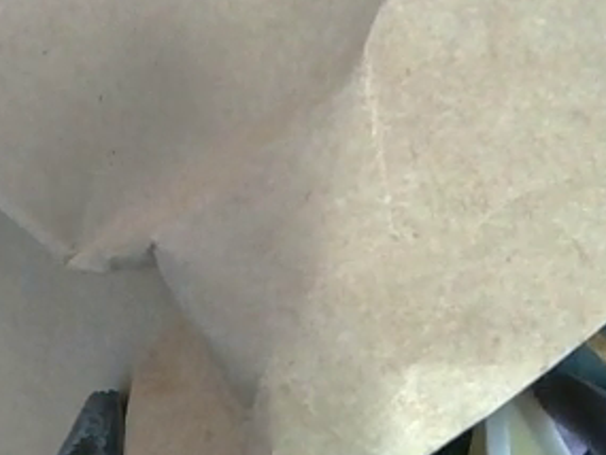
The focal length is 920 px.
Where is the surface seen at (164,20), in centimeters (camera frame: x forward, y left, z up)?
(11.8, 1.8, 2.6)

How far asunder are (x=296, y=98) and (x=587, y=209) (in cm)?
3.2

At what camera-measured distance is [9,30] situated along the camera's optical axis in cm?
12.5

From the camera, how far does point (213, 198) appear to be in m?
0.096

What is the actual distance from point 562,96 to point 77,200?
5.4 centimetres

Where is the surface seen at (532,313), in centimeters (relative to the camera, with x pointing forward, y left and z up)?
(9.4, -2.2, -0.9)

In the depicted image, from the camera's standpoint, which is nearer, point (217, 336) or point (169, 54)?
point (217, 336)

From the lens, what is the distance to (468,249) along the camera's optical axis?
0.310 feet

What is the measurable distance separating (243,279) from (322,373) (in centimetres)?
1.2

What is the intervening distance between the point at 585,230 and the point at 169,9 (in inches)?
2.24

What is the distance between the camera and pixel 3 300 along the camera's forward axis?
12.2 cm

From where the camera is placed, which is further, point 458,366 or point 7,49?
point 7,49

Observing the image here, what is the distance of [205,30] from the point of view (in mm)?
114

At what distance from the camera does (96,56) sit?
11.8 centimetres

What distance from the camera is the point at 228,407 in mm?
90

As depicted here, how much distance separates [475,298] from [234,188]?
2.6cm

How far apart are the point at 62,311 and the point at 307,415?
42 millimetres

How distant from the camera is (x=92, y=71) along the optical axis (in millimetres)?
117

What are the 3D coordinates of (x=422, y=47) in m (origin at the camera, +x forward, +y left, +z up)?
(0.102, -0.012, 0.019)

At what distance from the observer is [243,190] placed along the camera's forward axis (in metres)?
0.096
